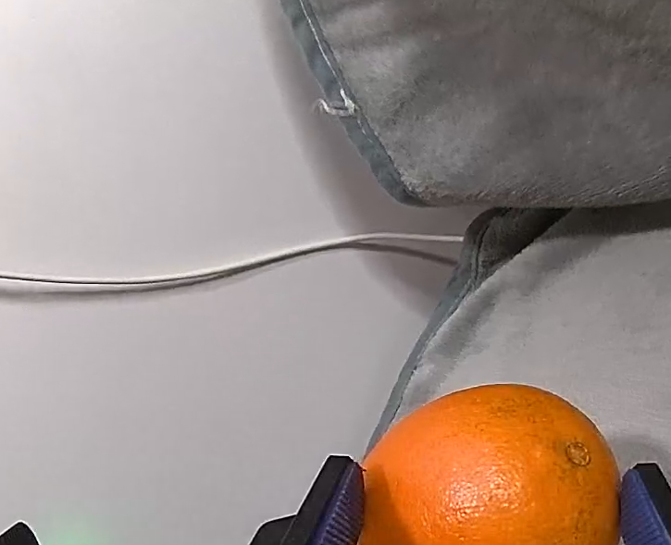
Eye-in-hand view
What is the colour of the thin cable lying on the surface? White or off-white
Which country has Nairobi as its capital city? Nairobi is the capital city of Kenya.
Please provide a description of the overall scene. A gripper holds an orange fruit at the bottom of the view, above a plain white surface. Grey fabric with stitched edges occupies the right side, and a thin pale cable runs across the white surface towards it.
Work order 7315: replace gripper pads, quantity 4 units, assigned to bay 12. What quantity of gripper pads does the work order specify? The work order specifies a quantity of 4 units.
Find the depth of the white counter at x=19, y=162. 0.215 meters.
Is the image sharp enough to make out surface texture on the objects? Yes, the image is reasonably clear, and surface texture can be made out despite some softness.
